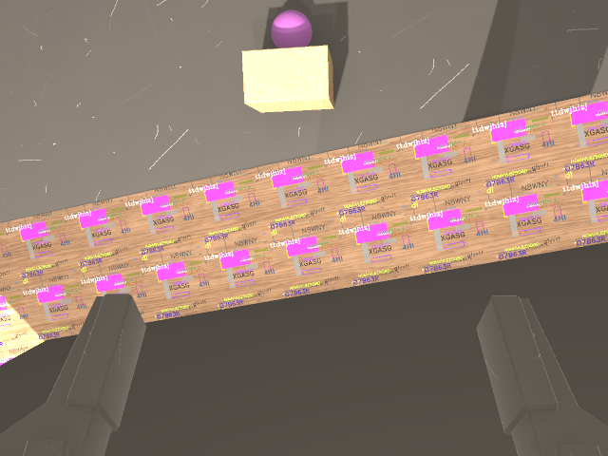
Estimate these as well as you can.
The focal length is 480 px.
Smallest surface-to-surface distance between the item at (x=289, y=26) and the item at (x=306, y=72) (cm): 0.7 centimeters
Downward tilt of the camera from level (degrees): 80°
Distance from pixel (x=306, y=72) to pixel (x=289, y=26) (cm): 6.2 centimeters
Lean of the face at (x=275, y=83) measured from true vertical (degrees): 90°
